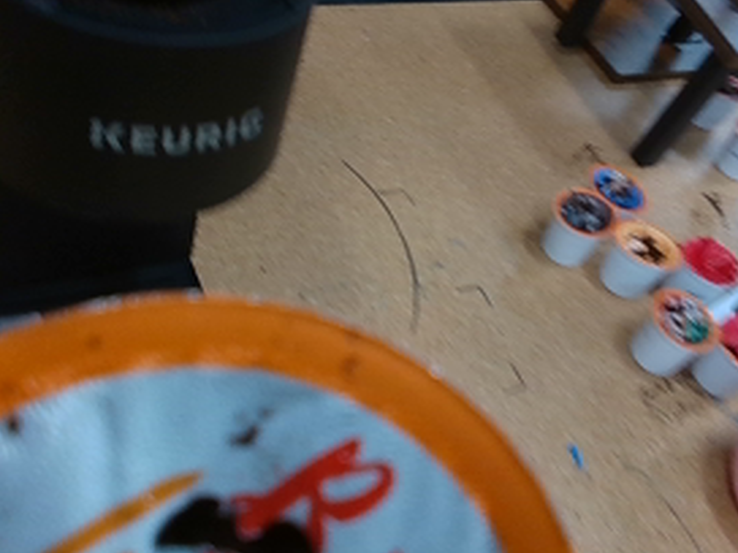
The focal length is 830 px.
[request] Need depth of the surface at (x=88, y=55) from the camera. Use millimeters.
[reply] 242 mm
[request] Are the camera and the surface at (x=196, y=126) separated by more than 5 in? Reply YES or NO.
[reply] YES
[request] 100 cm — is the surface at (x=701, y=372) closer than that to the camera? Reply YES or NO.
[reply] YES
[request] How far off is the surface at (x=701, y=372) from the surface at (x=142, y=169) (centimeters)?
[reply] 44.6 cm
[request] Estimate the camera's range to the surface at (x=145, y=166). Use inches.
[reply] 10.9 in
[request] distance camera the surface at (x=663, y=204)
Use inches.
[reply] 28.2 in
